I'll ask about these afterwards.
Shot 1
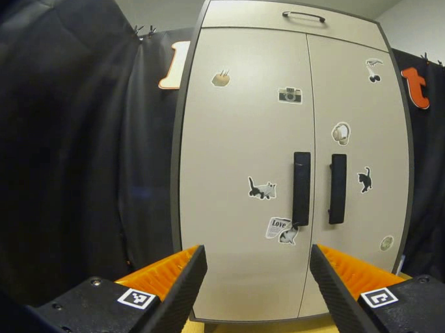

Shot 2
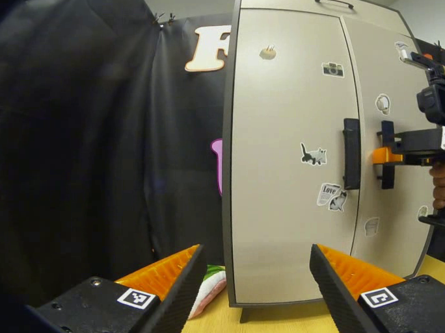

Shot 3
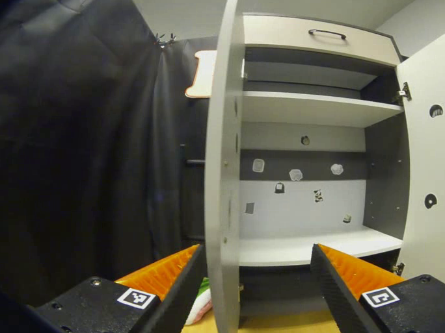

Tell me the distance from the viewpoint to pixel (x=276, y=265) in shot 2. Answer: Pixel (x=276, y=265) in shot 2 sits about 36.5 cm away.
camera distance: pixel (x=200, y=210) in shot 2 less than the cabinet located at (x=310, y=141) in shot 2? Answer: no
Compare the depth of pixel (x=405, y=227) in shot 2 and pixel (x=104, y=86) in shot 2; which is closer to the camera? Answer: pixel (x=405, y=227) in shot 2
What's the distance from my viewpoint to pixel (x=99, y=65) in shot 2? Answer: The camera is 48.8 cm from pixel (x=99, y=65) in shot 2.
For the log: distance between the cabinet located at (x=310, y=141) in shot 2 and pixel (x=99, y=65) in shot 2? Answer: Somewhere around 63.9 cm.
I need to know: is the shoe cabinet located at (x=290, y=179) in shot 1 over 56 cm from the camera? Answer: no
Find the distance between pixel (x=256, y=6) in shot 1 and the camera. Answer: Estimated at 36.3 cm.
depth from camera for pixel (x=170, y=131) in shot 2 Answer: 80.3 cm.
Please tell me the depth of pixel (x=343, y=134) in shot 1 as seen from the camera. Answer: Roughly 33.7 cm.
